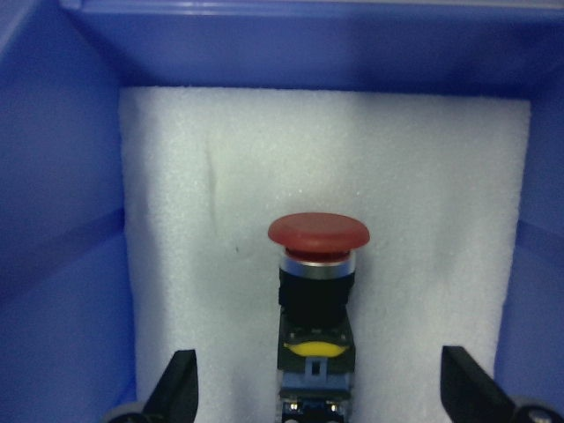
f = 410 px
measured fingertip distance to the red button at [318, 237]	0.05m.
